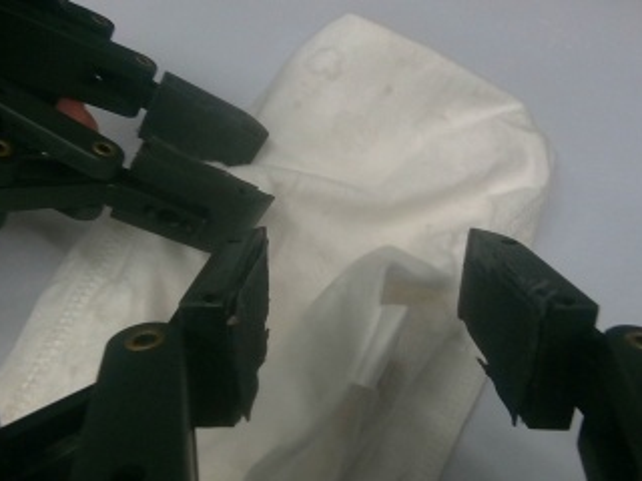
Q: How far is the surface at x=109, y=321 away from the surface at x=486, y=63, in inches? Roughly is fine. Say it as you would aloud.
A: nine inches
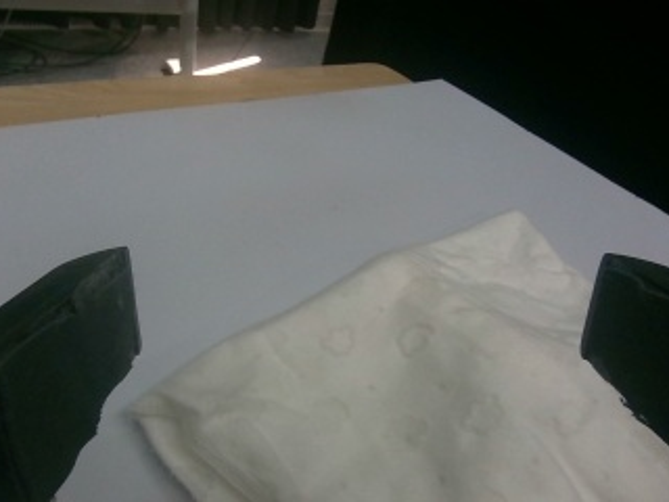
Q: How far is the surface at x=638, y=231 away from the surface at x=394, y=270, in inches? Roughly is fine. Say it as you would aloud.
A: eleven inches
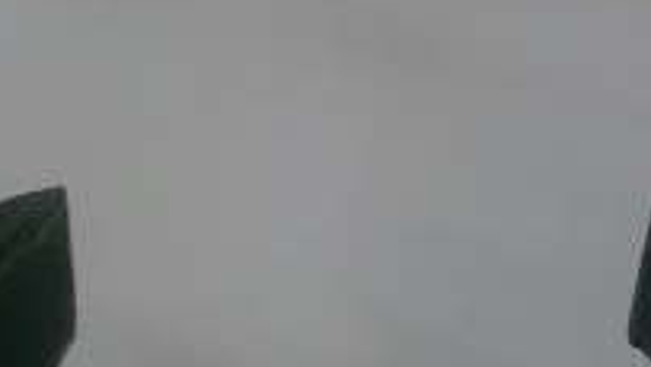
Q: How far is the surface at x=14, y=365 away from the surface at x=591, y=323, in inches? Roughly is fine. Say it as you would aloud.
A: seven inches
